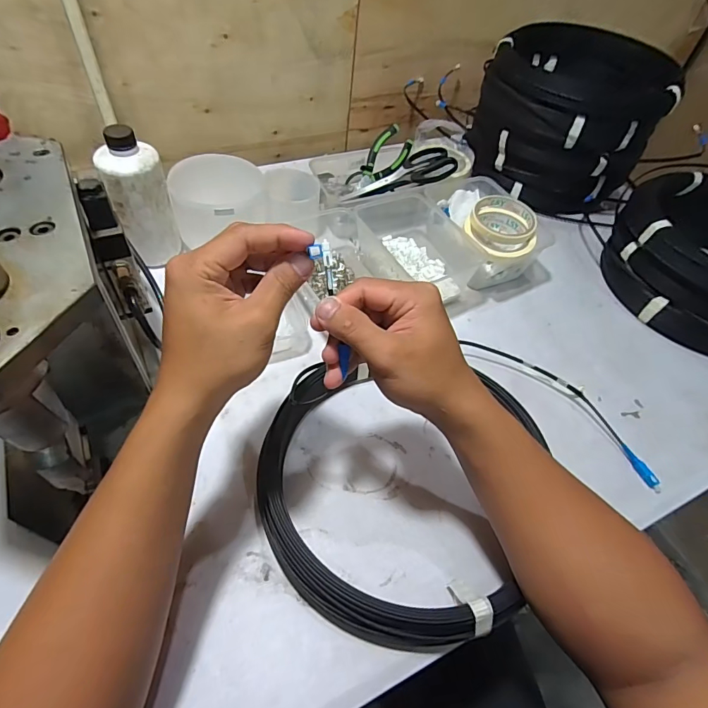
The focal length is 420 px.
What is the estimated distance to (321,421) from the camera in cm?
45.3

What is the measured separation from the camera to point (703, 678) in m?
0.261

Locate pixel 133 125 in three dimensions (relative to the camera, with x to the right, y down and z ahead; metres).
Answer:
(-0.376, -0.388, 0.725)

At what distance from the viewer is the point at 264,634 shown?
1.050 ft

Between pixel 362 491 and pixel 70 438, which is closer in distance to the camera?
pixel 70 438

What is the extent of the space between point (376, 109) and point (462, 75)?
205 millimetres

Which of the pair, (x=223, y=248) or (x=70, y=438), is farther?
(x=70, y=438)

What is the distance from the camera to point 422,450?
444 mm

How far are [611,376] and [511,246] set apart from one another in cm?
21.5

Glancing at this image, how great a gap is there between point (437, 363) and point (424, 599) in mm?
208

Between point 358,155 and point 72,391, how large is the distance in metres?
0.535

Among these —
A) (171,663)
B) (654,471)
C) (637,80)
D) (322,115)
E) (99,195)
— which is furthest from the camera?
(322,115)

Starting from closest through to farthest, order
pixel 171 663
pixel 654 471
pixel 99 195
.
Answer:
pixel 171 663 < pixel 99 195 < pixel 654 471

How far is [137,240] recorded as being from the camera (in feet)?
1.745

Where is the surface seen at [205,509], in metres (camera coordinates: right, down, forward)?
(-0.138, 0.145, 0.380)

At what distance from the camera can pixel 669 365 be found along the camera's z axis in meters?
0.552

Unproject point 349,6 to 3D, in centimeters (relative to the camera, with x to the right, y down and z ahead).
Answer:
(-0.9, -60.3, 76.4)

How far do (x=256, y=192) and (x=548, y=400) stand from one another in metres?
0.453

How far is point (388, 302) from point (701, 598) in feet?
4.350

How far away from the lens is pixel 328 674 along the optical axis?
12.10 inches

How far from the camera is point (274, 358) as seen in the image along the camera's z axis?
50.7 cm

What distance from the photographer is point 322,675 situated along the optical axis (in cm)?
30.6

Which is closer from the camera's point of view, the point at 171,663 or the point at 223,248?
the point at 223,248
